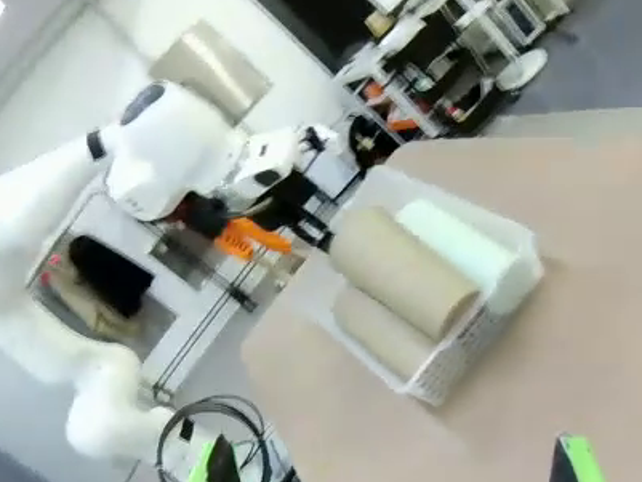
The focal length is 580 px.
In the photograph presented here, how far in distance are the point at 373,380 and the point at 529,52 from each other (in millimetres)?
3184

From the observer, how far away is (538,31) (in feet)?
10.952

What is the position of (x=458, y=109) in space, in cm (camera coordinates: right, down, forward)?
(76.5, -75.3, 318.4)

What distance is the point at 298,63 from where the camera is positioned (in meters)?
4.315

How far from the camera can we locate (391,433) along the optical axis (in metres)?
0.637

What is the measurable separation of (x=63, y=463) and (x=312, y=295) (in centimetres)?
409.3

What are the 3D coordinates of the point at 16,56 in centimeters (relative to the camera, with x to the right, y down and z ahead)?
(-206.5, -124.5, 342.5)

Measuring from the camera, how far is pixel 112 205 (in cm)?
408.1

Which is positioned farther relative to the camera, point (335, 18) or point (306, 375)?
point (335, 18)

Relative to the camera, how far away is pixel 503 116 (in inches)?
122.02

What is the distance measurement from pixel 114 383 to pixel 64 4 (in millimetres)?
3434

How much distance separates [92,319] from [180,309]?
718mm

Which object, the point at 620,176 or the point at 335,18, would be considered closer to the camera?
the point at 620,176

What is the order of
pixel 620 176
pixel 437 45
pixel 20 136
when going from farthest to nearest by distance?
pixel 20 136, pixel 437 45, pixel 620 176

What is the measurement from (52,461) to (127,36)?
10.932ft

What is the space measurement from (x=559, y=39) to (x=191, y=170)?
322.0cm

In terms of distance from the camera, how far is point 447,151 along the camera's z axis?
1.054m

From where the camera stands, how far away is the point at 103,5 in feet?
12.689

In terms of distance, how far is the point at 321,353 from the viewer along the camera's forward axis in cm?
91.6

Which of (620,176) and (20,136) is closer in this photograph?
(620,176)

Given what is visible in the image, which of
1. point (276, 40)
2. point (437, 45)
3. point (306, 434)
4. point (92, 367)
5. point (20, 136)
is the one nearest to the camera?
point (306, 434)

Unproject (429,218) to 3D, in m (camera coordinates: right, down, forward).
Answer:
(0.122, -0.026, 0.646)

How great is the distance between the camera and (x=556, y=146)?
0.756 meters
